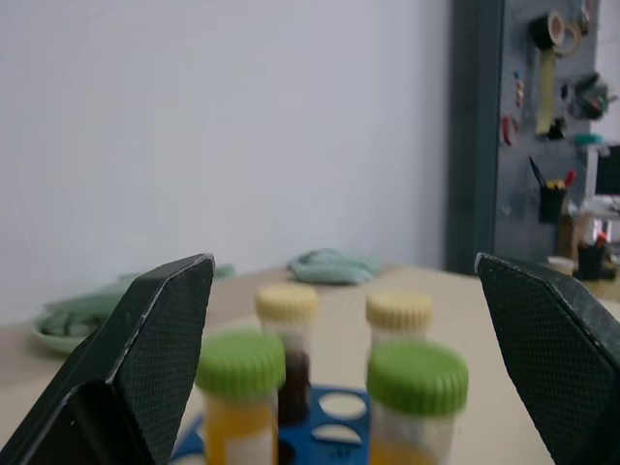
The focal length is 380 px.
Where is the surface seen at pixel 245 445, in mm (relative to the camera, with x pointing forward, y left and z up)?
(139, 24, -77)

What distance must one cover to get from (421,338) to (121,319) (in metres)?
0.154

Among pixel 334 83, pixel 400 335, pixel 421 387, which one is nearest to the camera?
pixel 421 387

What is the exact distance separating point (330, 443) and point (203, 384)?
95 millimetres

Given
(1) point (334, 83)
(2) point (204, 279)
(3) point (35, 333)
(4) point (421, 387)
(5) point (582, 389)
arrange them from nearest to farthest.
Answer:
1. (5) point (582, 389)
2. (2) point (204, 279)
3. (4) point (421, 387)
4. (3) point (35, 333)
5. (1) point (334, 83)

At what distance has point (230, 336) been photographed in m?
0.153

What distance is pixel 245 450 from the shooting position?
0.140m

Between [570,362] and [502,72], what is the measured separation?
1240 mm

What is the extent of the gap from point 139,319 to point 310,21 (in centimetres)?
86.3

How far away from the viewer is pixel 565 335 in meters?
0.067

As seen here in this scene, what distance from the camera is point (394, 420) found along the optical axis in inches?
4.99

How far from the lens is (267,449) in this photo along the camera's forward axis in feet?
0.480

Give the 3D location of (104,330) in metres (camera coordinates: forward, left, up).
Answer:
(0.062, 0.034, -0.016)

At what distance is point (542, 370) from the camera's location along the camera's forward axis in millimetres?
73

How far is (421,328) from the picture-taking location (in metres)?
0.185

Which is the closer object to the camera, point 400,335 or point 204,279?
point 204,279

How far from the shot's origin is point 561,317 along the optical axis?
0.221ft

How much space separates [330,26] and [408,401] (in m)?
0.870

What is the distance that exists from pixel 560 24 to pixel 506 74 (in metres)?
0.345

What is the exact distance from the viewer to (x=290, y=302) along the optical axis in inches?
7.74

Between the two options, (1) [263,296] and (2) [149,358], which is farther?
(1) [263,296]

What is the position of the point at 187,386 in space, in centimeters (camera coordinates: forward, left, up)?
(8.1, 2.6, -3.2)

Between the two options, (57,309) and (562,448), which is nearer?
(562,448)
